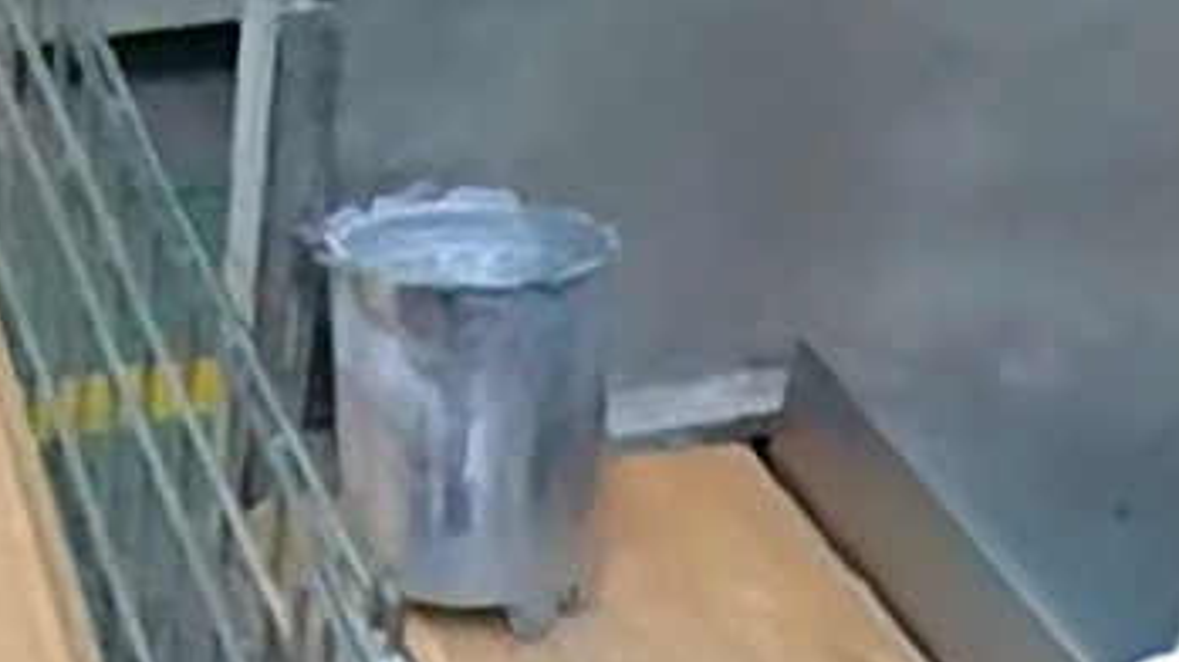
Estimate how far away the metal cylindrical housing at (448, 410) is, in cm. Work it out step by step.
Edge pixels: (466, 187), (466, 611)
Actual span ≈ 14.2 cm
Apparent span = 611 − 187 = 424 px
Focal length ≈ 2100 px
Depth = focal length × actual span / apparent span = 2100 × 14.2 / 424 = 70.3 cm
